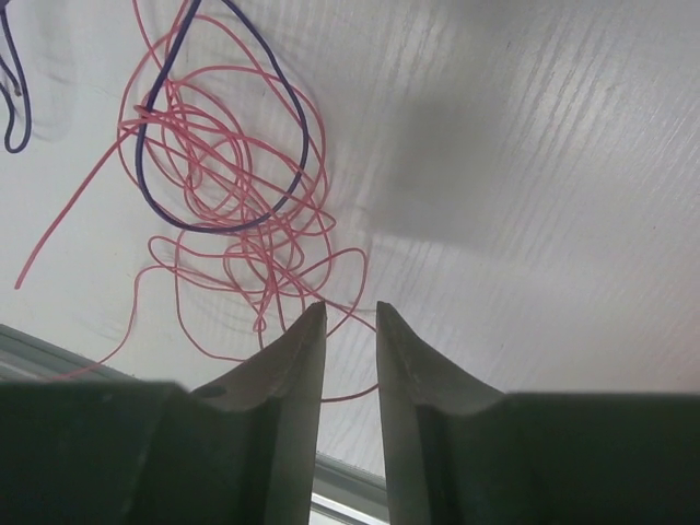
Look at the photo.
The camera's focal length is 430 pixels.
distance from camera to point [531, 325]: 195 millimetres
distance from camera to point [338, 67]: 165 millimetres
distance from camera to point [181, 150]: 195 millimetres
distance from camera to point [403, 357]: 94 millimetres
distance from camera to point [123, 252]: 227 millimetres
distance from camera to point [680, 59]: 143 millimetres
